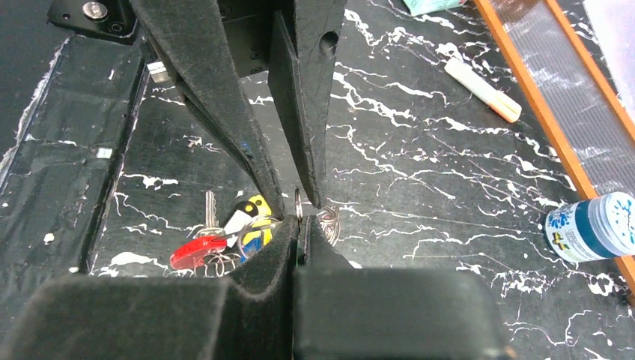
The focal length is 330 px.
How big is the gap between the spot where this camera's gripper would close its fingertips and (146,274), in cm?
16.0

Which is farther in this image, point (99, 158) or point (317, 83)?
point (99, 158)

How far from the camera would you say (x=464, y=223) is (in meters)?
0.348

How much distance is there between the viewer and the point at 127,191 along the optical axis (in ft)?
0.847

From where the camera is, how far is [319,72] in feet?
0.403

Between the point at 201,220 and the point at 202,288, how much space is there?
24.8 centimetres

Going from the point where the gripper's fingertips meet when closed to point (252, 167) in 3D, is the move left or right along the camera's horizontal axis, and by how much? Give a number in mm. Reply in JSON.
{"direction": "left", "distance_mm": 19}

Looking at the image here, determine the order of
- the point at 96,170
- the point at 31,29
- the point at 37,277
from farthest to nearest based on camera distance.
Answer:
the point at 31,29 > the point at 96,170 > the point at 37,277

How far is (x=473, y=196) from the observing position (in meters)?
0.366

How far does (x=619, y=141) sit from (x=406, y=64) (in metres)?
0.352

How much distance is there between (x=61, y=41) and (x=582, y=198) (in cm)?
58.5

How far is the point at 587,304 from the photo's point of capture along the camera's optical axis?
35.9 centimetres

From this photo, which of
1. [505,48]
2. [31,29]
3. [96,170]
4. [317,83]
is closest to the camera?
[317,83]

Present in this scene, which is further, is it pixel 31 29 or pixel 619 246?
pixel 619 246

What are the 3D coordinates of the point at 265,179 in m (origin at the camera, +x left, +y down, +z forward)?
(0.023, -0.002, 0.139)

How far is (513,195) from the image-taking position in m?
0.386

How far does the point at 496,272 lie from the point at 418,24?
1.107 feet

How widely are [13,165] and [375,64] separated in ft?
1.184

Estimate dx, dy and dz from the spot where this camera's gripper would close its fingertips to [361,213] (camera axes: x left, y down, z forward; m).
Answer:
(-0.050, 0.011, 0.165)

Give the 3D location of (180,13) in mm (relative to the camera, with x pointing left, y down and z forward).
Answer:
(38, -47, 89)

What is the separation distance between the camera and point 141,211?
256 millimetres

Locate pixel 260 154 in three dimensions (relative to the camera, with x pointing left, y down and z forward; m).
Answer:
(0.023, -0.012, 0.132)

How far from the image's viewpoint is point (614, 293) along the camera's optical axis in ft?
1.238

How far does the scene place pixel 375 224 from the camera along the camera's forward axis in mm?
315

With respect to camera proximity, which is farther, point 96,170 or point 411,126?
point 411,126

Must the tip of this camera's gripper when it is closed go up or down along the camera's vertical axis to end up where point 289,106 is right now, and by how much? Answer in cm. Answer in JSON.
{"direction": "up", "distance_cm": 5.3}

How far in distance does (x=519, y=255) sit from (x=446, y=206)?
0.099 metres
